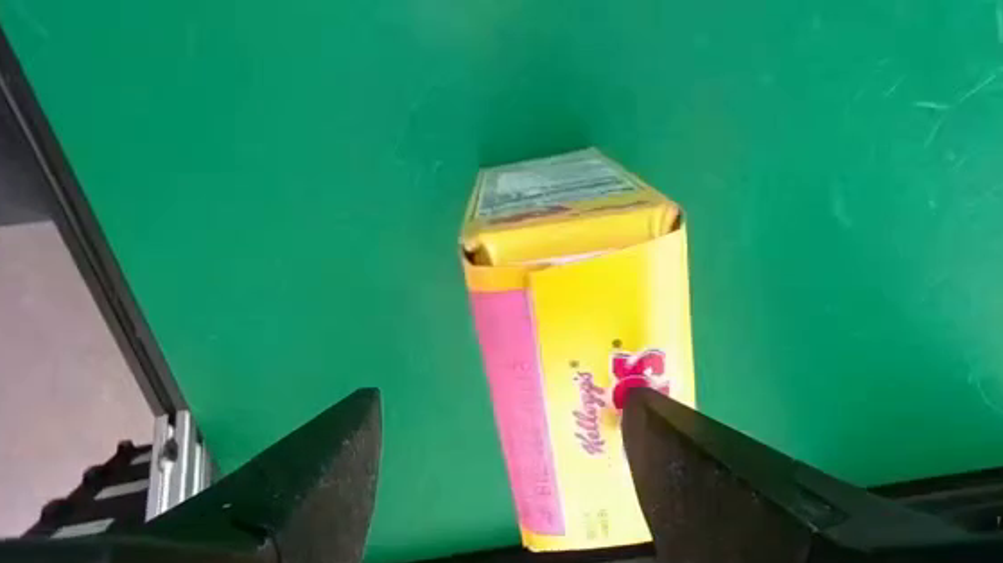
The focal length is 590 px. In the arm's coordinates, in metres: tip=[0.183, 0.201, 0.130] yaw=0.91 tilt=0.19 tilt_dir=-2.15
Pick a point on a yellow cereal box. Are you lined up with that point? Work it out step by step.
Yellow cereal box: at (582, 341)
Going straight down, the gripper lands at: (521, 390)
Offset right in the picture ≈ 0.011 m
Offset up in the picture ≈ 0.012 m
Picture right, in the arm's axes = (cos(yaw), sin(yaw)) = (cos(0.91), sin(0.91)) = (0.614, 0.790)
Picture up, in the arm's axes = (-sin(yaw), cos(yaw)) = (-0.790, 0.614)
Move = offset right × picture right + offset up × picture up = 0.011 × (0.614, 0.790) + 0.012 × (-0.790, 0.614) = (-0.003, 0.016) m
New position = tip + move = (0.183, 0.201) + (-0.003, 0.016) = (0.180, 0.217) m
Distance to move = √((-0.003)² + 0.016²) = 0.016 m
Lined up (within 0.02 m)? 0.016 < 0.02, so yes
